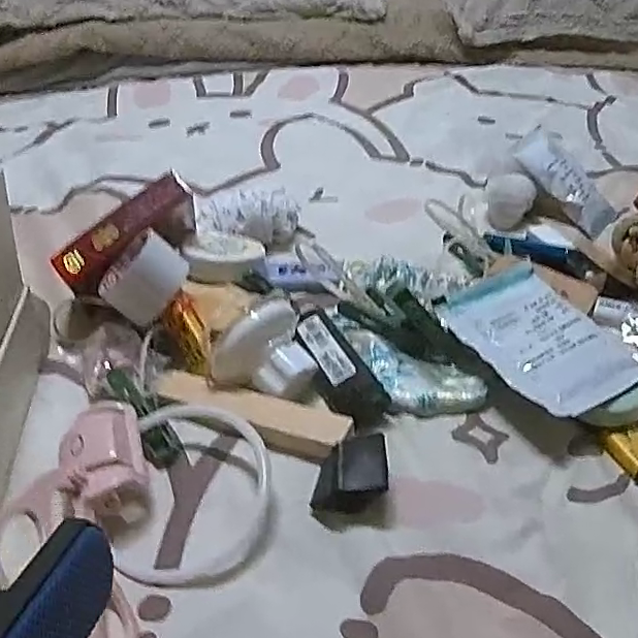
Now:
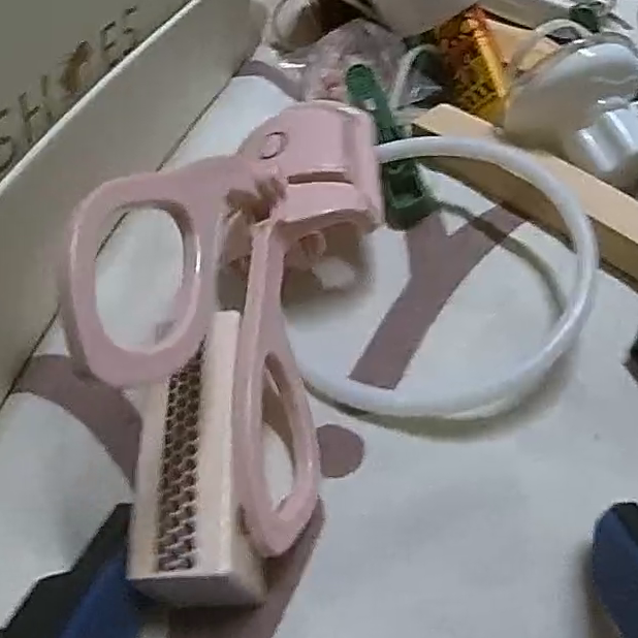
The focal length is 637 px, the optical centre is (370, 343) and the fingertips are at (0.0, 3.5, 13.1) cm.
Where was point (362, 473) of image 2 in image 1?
[172, 616]
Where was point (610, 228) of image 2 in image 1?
[285, 432]
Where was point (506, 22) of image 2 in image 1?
[207, 283]
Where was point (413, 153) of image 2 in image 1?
[158, 421]
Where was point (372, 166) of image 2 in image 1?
[136, 440]
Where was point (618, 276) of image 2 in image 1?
[299, 457]
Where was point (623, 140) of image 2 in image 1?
[286, 369]
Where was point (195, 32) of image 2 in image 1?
[9, 364]
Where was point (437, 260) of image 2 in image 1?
[188, 484]
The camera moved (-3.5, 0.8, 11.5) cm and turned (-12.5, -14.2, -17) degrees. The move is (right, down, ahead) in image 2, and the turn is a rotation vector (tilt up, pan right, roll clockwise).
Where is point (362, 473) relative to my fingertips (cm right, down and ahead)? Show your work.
Match in image 1: (172, 616)
Lens distortion: too large to triangulate
Depth ≈ 12.7 cm
Right of the camera = (x − centre x) × depth / focal length = (362 − 370) × 12.7 / 637 = -0.2 cm
Down from the camera = (y − centre y) × depth / focal length = (473 − 343) × 12.7 / 637 = 2.6 cm
Offset = (right, down, depth) − fingertips = (-0.2, 2.6, 12.7) − (0.0, 3.5, 13.1) = (-0.2, -0.9, -0.4) cm
Would the fingertips close on that exact spot? yes
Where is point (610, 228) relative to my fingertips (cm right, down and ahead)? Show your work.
Match in image 1: (285, 432)
Lens distortion: too large to triangulate
Depth ≈ 16.4 cm
Right of the camera ≈ 6.6 cm
Down from the camera ≈ -3.2 cm
Offset = (right, down, depth) − fingertips = (6.6, -3.2, 16.4) − (0.0, 3.5, 13.1) = (6.6, -6.7, 3.3) cm
Would the fingertips close on that exact spot? no
